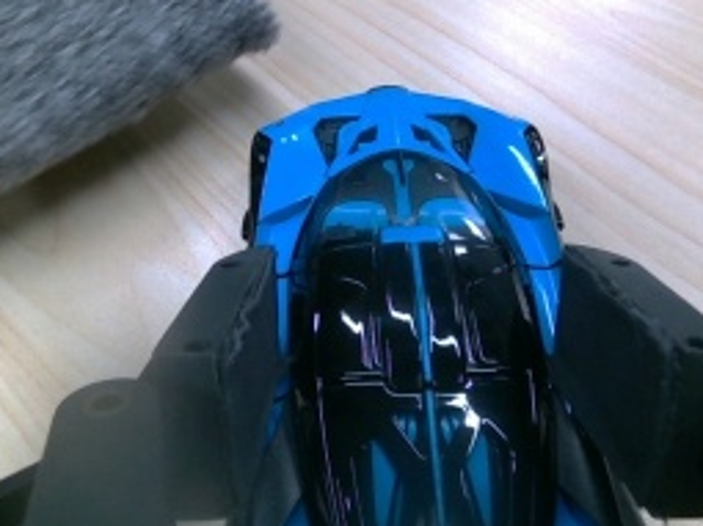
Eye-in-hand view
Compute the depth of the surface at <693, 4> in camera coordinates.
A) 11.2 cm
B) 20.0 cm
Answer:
B
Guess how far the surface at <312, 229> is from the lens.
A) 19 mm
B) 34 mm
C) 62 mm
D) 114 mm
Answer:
D
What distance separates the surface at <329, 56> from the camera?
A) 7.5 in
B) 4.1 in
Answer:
A
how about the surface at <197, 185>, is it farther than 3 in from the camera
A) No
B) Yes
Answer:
B
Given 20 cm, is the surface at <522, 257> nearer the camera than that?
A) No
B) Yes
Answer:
B
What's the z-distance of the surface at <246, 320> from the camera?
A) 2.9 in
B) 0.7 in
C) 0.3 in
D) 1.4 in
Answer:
A
